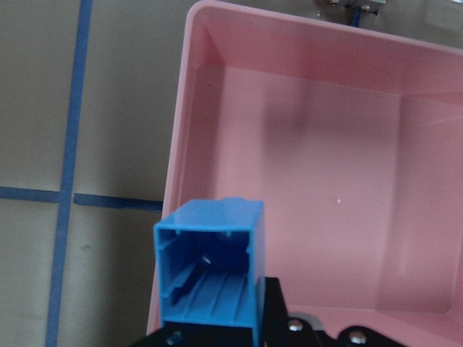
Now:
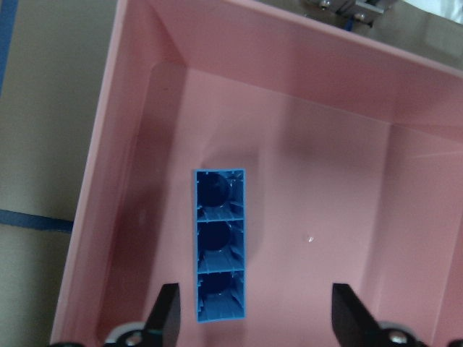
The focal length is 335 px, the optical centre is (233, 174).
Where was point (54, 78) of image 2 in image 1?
[120, 86]
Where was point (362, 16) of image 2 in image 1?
[368, 7]
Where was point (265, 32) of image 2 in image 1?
[290, 32]
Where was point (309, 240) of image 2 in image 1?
[338, 201]
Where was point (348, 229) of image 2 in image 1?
[371, 191]
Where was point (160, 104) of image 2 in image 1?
[205, 98]
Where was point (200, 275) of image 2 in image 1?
moved
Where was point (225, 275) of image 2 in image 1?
moved
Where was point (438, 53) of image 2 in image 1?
[438, 31]
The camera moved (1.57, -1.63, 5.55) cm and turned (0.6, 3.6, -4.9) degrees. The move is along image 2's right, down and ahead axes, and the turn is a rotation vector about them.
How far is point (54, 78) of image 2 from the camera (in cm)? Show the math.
In image 1: (120, 86)
Lens distortion: small
Without the rotation = (120, 86) rotated by (-0.6, -3.6, 4.9) degrees = (104, 77)
Parallax in x = 104 − 54 = 50 px
Pixels from centre = 104 − 233 = -129 px
Depth = (focal length × move right − pixels from centre × move ahead) / parallax = (335 × 1.57 − (-129) × 5.55) / 50 = (525.95 − (-715.95)) / 50 = 1241.9 / 50 = 24.8 cm
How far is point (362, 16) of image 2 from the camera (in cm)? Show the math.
In image 1: (368, 7)
Lens distortion: small
Without the rotation = (368, 7) rotated by (-0.6, -3.6, 4.9) degrees = (357, 26)
Parallax in y = 26 − 16 = 10 px
Pixels from centre = 26 − 174 = -148 px
Depth = (focal length × move down − pixels from centre × move ahead) / parallax = (335 × (-1.63) − (-148) × 5.55) / 10 = (-546.05 − (-821.4)) / 10 = 275.35 / 10 = 27.5 cm
